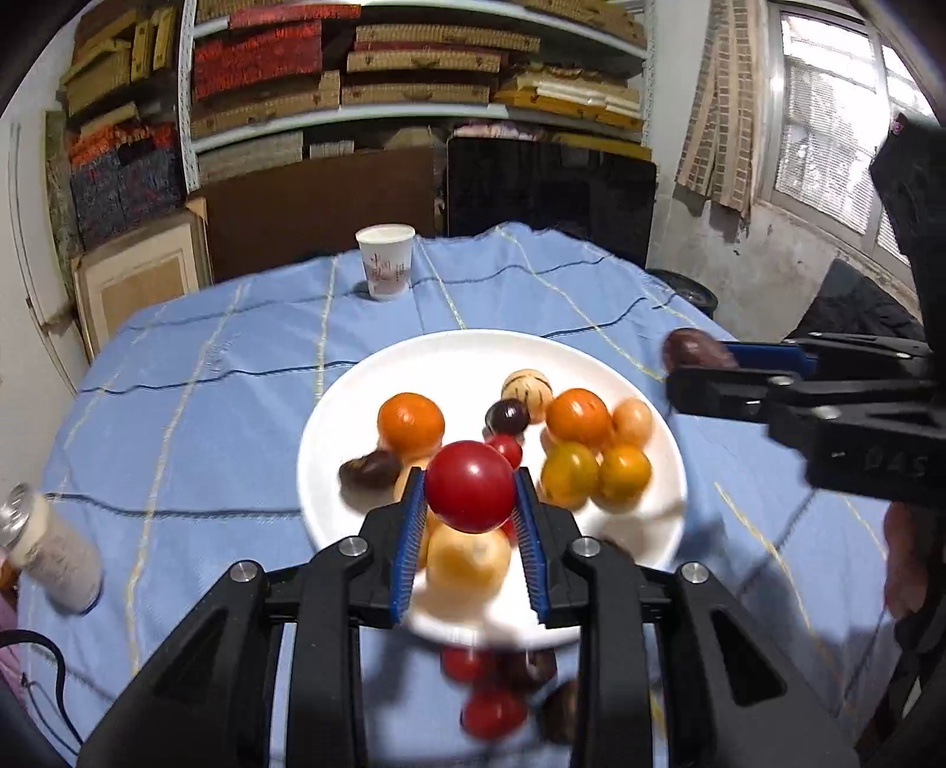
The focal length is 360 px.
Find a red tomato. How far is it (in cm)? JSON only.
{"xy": [470, 495], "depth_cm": 10.2}
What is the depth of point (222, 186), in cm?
86.9
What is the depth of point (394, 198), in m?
1.129
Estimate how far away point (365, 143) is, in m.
1.056
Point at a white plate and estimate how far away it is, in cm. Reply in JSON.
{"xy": [355, 425], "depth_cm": 25.1}
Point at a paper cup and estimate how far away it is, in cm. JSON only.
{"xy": [386, 259], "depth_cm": 40.4}
